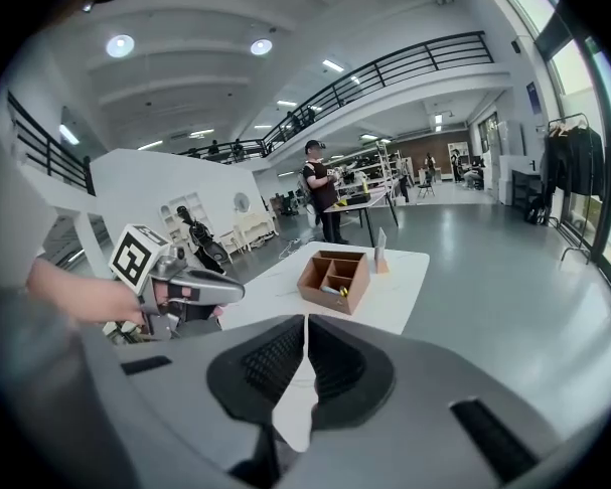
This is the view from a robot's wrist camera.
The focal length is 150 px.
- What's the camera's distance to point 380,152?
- 3.187 metres
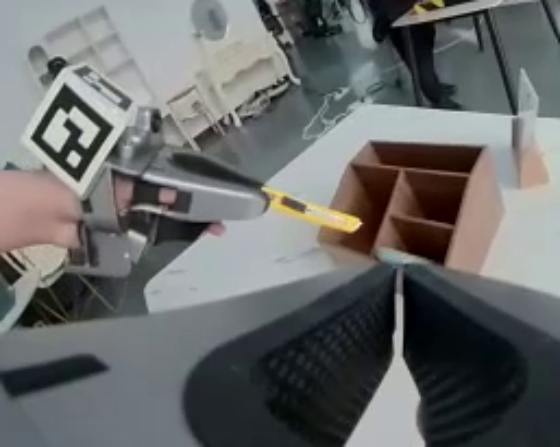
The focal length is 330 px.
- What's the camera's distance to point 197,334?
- 0.087 metres
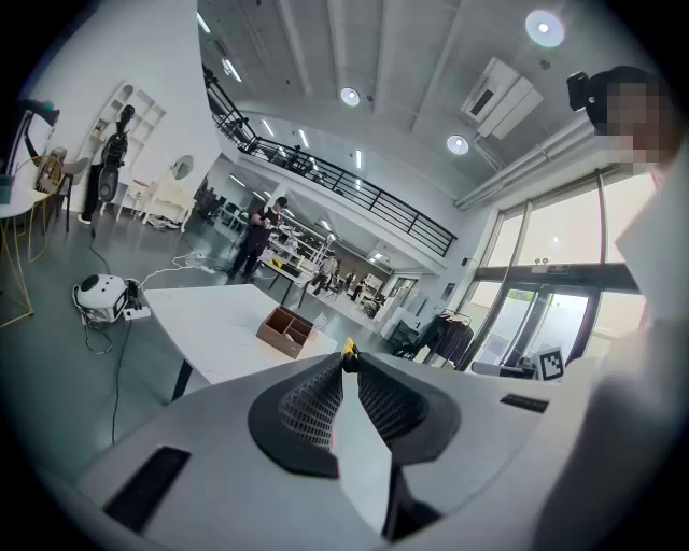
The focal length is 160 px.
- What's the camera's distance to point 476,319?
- 2.681 metres
